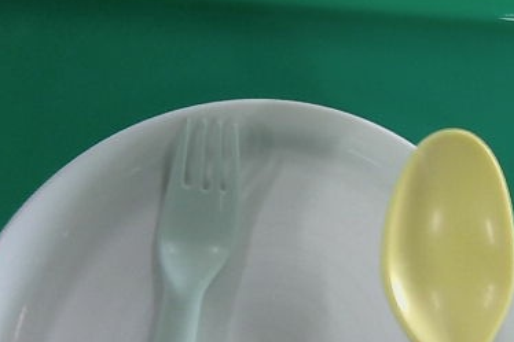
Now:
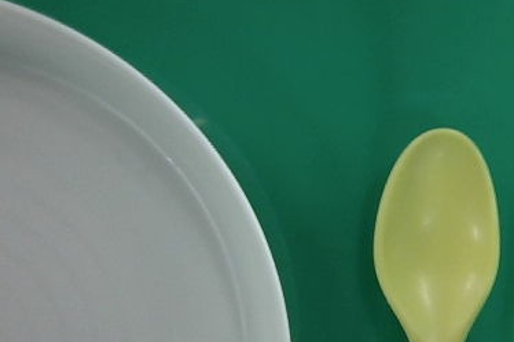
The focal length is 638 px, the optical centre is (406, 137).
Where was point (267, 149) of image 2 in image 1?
hidden
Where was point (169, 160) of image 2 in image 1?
hidden
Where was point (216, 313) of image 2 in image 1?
hidden
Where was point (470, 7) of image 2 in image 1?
out of view
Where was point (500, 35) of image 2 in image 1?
out of view
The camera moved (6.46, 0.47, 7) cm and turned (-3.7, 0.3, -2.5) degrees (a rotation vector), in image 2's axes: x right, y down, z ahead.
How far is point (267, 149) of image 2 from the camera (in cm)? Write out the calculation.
In image 1: hidden, so can't triangulate
Estimated depth ≈ 17.4 cm
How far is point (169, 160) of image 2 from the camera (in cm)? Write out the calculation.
In image 1: hidden, so can't triangulate
Estimated depth ≈ 15.9 cm
